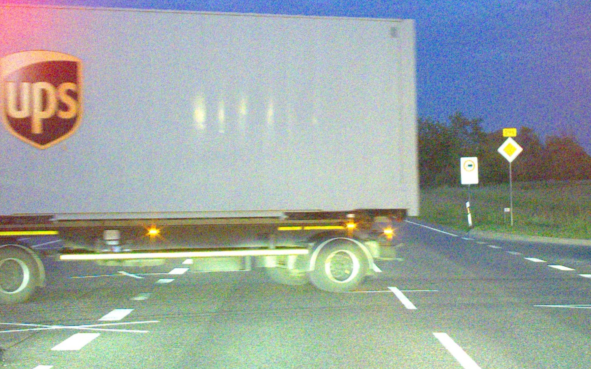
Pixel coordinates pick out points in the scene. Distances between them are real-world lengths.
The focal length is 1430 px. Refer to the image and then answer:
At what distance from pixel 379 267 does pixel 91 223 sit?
4170 millimetres

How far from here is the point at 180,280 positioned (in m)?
23.5

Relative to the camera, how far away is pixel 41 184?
18.9m

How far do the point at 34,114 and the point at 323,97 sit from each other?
4104 millimetres

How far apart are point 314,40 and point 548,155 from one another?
26.5m

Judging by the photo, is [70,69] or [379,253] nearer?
[70,69]

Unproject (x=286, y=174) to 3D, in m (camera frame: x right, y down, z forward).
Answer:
(-0.13, -0.14, 20.09)

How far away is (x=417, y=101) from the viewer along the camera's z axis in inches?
817

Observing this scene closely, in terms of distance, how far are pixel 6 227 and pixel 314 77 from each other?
15.7ft

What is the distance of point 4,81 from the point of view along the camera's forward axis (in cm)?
1879

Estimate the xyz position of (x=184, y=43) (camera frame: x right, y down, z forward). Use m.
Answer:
(-1.52, -1.92, 19.59)

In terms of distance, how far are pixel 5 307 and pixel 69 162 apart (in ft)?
6.90

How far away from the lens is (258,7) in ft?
64.4

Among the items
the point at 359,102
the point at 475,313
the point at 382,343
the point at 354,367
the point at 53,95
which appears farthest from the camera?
the point at 359,102

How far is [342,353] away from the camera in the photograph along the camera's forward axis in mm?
13124

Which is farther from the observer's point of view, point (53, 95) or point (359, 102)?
point (359, 102)

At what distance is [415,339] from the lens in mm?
14193

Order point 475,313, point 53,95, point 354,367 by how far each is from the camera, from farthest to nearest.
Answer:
point 53,95 → point 475,313 → point 354,367

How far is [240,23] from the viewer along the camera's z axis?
1988 centimetres

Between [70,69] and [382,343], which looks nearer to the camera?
[382,343]

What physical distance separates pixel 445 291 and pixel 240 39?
479 cm

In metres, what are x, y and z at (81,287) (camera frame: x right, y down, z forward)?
(-3.26, 1.56, 21.72)

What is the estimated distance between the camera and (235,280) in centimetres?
2350
